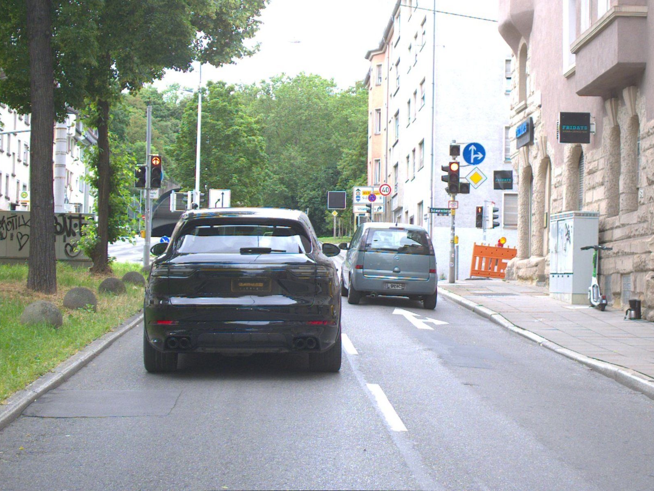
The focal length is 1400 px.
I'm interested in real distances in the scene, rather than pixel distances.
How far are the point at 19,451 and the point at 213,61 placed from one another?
20730 millimetres

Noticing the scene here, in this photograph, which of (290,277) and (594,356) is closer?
(290,277)

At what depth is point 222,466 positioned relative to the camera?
8703 mm

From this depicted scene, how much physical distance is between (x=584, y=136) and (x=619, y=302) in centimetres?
461

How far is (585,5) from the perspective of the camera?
31.1 metres

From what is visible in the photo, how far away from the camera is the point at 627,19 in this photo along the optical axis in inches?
963

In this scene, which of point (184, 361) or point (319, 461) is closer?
point (319, 461)

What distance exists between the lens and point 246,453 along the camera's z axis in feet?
30.1

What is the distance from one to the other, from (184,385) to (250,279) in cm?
116

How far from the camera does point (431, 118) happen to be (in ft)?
207

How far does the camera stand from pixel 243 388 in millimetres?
12756

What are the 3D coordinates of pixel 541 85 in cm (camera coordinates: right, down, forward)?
(542, -401, 3547)

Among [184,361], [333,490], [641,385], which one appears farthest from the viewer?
[641,385]

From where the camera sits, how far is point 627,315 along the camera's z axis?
24.3m

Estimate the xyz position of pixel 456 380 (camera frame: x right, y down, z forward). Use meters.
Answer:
(1.32, 1.37, 14.34)

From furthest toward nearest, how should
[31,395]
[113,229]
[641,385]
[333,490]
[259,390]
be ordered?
[113,229] → [641,385] → [259,390] → [31,395] → [333,490]

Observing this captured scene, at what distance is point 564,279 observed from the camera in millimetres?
28617

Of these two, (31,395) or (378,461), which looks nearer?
(378,461)

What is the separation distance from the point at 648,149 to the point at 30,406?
1703 cm

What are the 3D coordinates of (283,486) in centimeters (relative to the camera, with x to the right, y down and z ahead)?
(-25, 138, 811)

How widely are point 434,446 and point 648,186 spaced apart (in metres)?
16.9

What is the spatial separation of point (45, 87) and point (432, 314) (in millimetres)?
7865

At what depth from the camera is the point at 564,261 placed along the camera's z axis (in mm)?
28846
